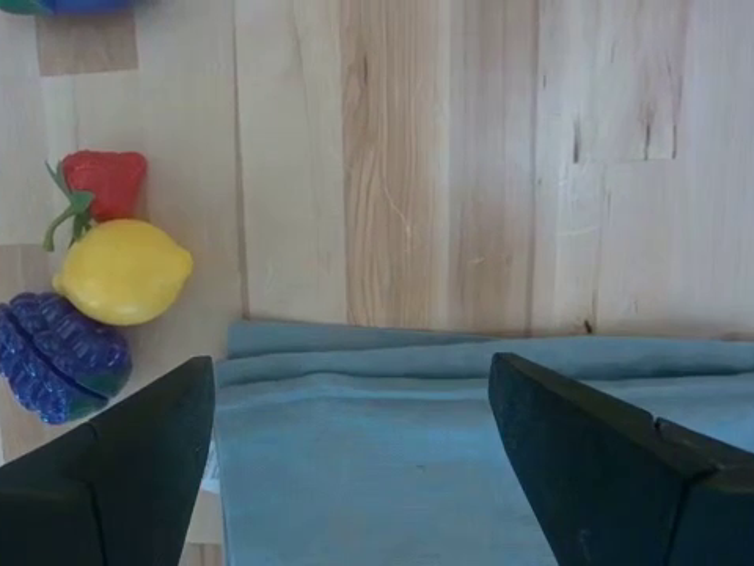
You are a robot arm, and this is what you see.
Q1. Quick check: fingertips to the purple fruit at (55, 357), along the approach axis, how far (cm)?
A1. 8.0 cm more.

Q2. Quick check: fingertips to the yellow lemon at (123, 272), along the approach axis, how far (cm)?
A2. 9.0 cm more.

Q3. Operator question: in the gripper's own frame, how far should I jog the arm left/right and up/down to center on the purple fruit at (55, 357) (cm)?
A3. You'd move 10.9 cm left and 4.1 cm down.

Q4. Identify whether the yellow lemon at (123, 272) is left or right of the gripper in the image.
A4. The yellow lemon at (123, 272)? left.

